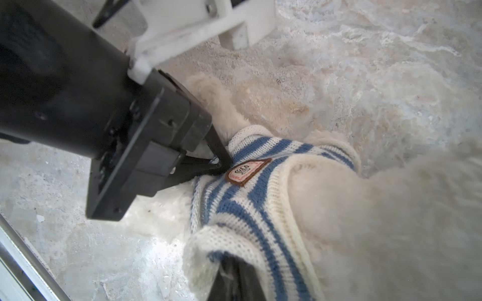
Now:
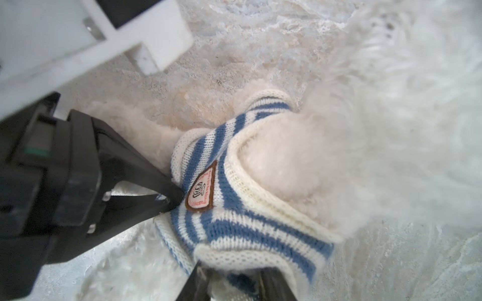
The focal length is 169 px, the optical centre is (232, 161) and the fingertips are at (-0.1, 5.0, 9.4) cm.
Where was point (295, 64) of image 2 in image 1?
[353, 73]
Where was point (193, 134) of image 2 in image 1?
[259, 129]
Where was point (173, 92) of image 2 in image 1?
[237, 86]
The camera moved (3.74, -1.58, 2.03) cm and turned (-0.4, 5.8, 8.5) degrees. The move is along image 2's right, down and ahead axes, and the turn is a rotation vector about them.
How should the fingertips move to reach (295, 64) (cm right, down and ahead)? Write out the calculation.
In image 1: (353, 73)
Lens distortion: small
With the camera's turn undone = (353, 73) rotated by (0.4, -5.8, -8.5) degrees = (316, 62)
Parallax in x = 316 - 295 = 21 px
Pixels from centre = 316 - 232 = 84 px
Depth = (focal length × move right - pixels from centre × move ahead) / parallax = (169 × 3.74 - 84 × 2.03) / 21 = (632.06 - 170.52) / 21 = 461.54 / 21 = 22.0 cm
Right of the camera ≈ 8.2 cm
Down from the camera ≈ -11.9 cm
From the fingertips = (right, down, depth) - fingertips = (8.2, -11.9, 22.0) - (-0.1, 5.0, 9.4) = (8.3, -16.9, 12.6) cm
Between the fingers? no
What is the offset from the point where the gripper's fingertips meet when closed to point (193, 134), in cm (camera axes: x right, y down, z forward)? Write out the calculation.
In image 1: (259, 129)
Lens distortion: small
With the camera's turn undone = (259, 129) rotated by (0.4, -5.8, -8.5) degrees = (237, 126)
Parallax in x = 237 - 193 = 44 px
Pixels from centre = 237 - 232 = 5 px
Depth = (focal length × move right - pixels from centre × move ahead) / parallax = (169 × 3.74 - 5 × 2.03) / 44 = (632.06 - 10.15) / 44 = 621.91 / 44 = 14.1 cm
Right of the camera = (x - centre x) × depth / focal length = (193 - 232) × 14.1 / 169 = -3.3 cm
Down from the camera = (y - centre y) × depth / focal length = (134 - 161) × 14.1 / 169 = -2.3 cm
From the fingertips = (right, down, depth) - fingertips = (-3.3, -2.3, 14.1) - (-0.1, 5.0, 9.4) = (-3.2, -7.3, 4.7) cm
Between the fingers? no
